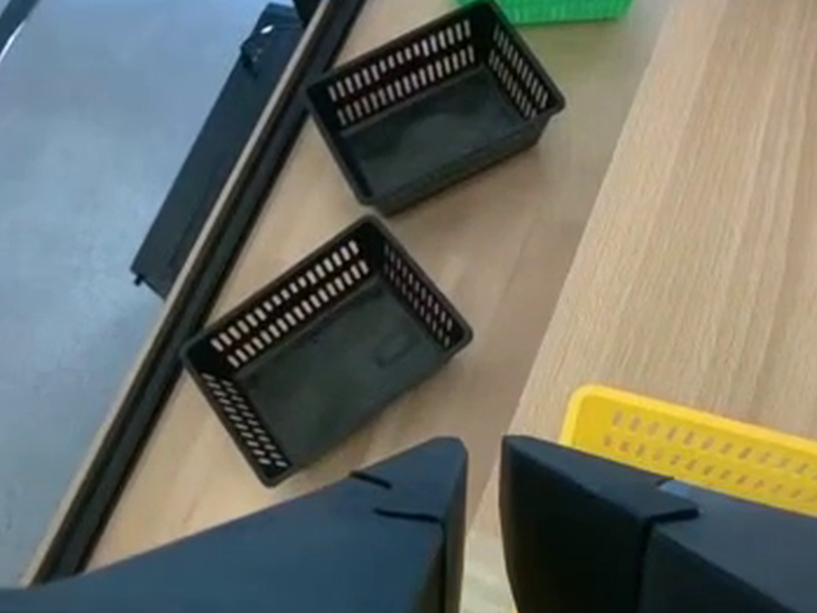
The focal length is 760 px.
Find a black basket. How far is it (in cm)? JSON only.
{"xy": [441, 104], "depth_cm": 59.2}
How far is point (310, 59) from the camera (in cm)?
61.7
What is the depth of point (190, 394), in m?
0.533
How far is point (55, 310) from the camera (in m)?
1.523
